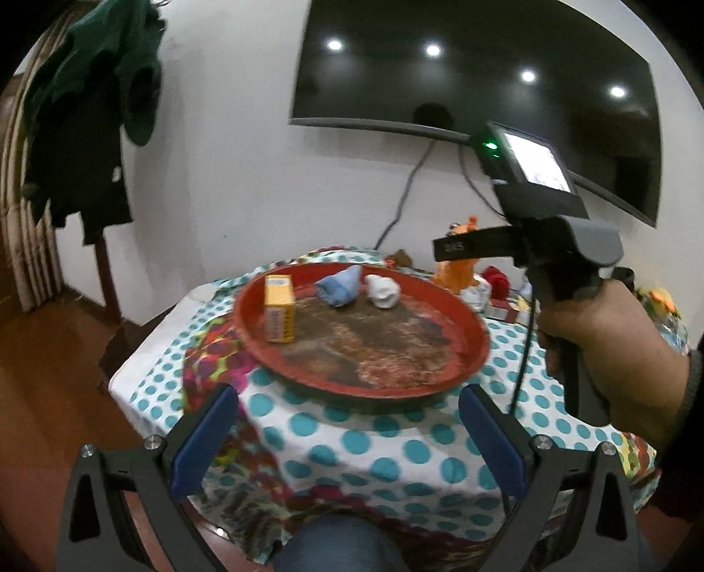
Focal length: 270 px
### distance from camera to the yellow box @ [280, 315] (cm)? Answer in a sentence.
Along the camera's viewing axis, the yellow box @ [280, 315] is 29.0 cm out.

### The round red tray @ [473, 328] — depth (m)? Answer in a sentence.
From the viewpoint of this photo, the round red tray @ [473, 328] is 0.339 m away.

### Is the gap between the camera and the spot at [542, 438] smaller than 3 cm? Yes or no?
No

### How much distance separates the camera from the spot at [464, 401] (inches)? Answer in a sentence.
In camera coordinates, the spot at [464, 401] has a depth of 4.0 in.

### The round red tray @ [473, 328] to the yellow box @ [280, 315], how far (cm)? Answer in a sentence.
The round red tray @ [473, 328] and the yellow box @ [280, 315] sit about 25.0 cm from each other.

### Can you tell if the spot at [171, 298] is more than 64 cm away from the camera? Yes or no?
Yes

